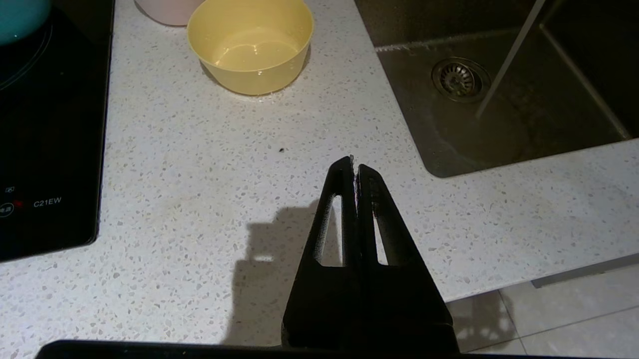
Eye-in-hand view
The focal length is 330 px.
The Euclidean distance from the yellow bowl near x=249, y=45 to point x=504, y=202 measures 29.9 centimeters.
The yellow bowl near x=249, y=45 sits 34.8 centimeters from the camera.
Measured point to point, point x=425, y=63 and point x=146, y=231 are 57.5 centimeters apart.
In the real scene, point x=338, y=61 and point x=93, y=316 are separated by 31.7 centimeters, point to point.
